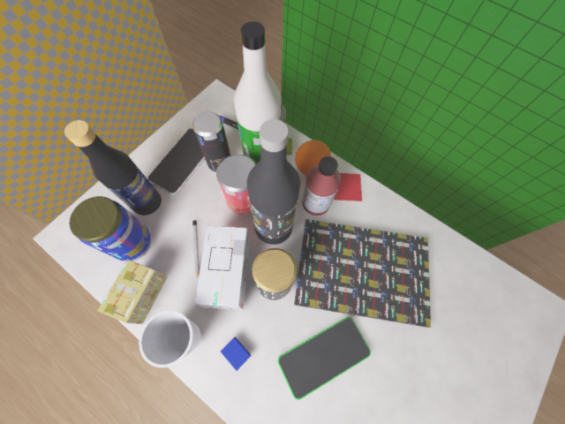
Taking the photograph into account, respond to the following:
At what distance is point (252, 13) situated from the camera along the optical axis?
1.890 metres

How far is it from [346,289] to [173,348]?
31.3cm

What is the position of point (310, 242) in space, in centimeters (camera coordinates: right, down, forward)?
(5.3, 5.8, 56.8)

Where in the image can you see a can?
(211, 138)

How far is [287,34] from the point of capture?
2.841 feet

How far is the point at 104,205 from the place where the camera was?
1.486 feet

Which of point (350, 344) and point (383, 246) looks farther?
point (383, 246)

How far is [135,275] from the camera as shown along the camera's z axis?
48.4 centimetres

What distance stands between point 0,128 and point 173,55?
137.8cm

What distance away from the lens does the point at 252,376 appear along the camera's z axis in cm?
49.0

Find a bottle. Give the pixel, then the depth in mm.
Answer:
(274, 185), 378 mm

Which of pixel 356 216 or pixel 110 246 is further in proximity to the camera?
pixel 356 216

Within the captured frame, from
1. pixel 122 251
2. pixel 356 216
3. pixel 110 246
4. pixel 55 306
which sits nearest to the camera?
pixel 110 246

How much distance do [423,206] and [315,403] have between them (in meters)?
0.813

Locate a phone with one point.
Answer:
(323, 358)

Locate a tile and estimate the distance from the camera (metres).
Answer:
[350,188], 0.624 metres

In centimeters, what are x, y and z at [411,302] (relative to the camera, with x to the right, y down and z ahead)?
(23.2, 16.2, 53.1)

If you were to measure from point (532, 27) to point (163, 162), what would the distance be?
0.729 metres

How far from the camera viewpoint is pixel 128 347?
114.7 centimetres

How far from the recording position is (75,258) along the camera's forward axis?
0.555m

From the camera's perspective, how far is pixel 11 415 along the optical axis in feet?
3.458
